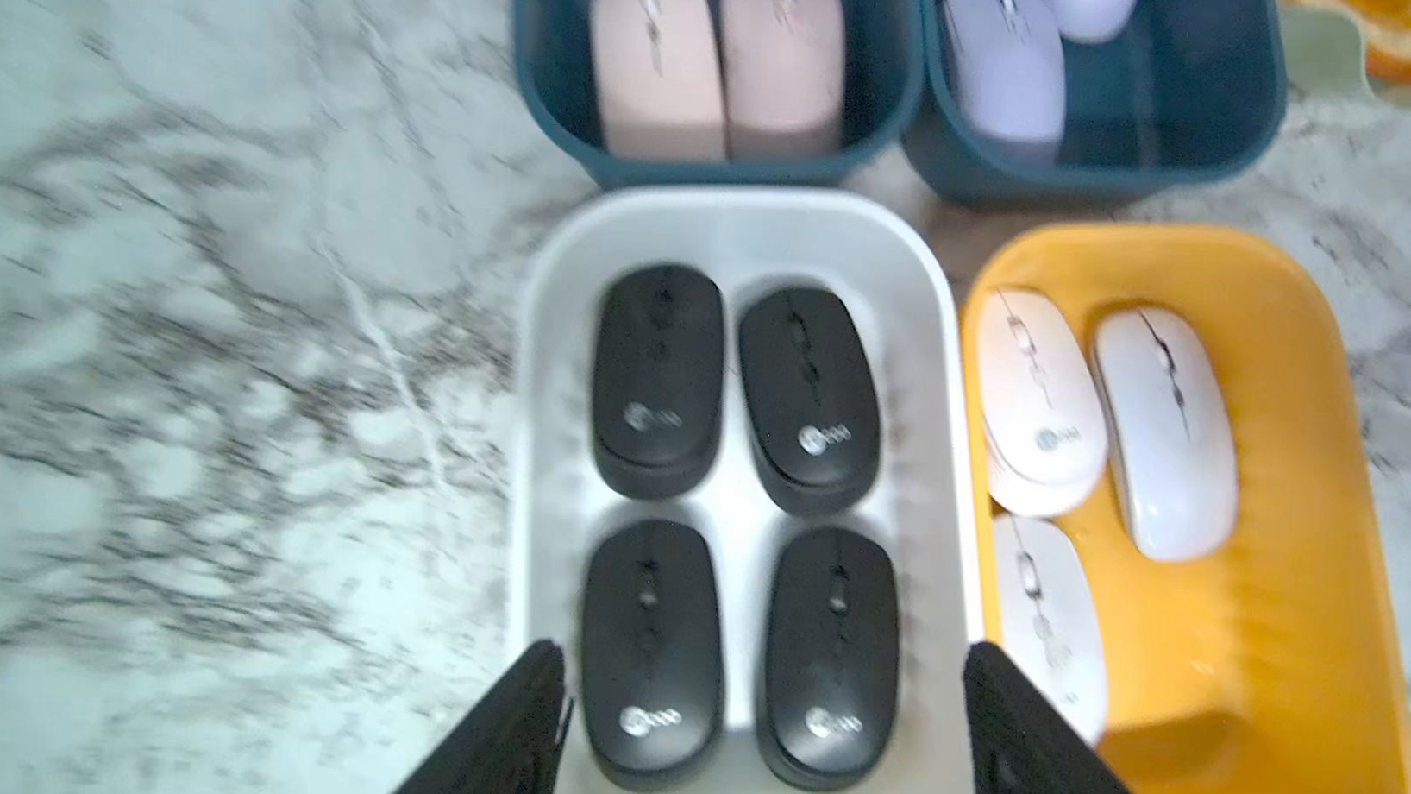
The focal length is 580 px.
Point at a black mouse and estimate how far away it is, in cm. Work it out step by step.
Location: (835, 614)
Endpoints: (764, 655), (898, 665)
Size in the image = √((898 - 764)² + (665 - 655)²) = 134 px
True size ≈ 5.3 cm
Distance from the camera = focal length · true size / size in the image = 580 · 5.3 / 134 = 22.9 cm
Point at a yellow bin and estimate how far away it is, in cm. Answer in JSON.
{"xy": [1261, 729], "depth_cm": 25.9}
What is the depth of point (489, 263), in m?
0.258
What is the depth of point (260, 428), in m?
0.240
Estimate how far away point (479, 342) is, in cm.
25.3
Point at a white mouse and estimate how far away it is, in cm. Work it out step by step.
Location: (1175, 442)
Endpoints: (1113, 442), (1229, 422)
Size in the image = √((1229 - 1113)² + (442 - 422)²) = 118 px
True size ≈ 5.7 cm
Distance from the camera = focal length · true size / size in the image = 580 · 5.7 / 118 = 28.0 cm
